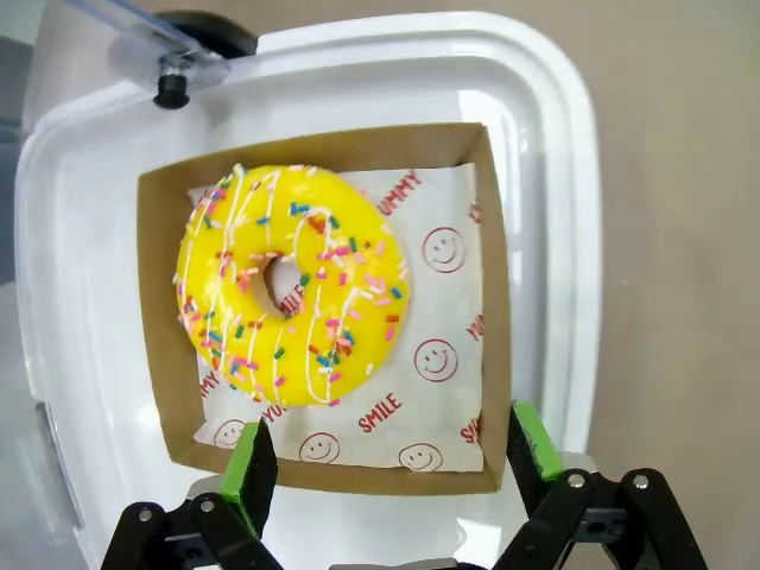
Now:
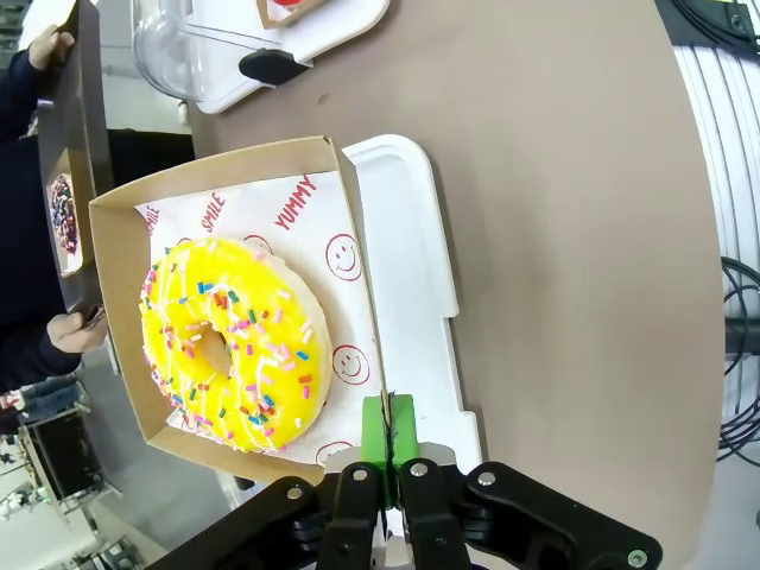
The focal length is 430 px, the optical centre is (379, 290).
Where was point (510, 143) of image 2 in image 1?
[711, 128]
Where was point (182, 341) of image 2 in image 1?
moved
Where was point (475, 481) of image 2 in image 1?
on the gripper
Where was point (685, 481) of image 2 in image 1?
out of view
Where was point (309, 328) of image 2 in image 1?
moved
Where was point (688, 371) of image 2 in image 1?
out of view
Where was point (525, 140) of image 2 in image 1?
[733, 134]
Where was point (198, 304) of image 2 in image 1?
moved
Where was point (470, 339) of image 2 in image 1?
hidden
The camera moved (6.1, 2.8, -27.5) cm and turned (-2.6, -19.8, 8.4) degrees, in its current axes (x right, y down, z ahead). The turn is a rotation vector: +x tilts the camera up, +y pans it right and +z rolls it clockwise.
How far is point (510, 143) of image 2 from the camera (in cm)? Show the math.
In image 1: (711, 128)
Lens distortion: too large to triangulate
Depth ~ 35.7 cm
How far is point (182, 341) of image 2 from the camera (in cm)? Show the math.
In image 1: it moved, so can't triangulate
Depth ~ 16.0 cm
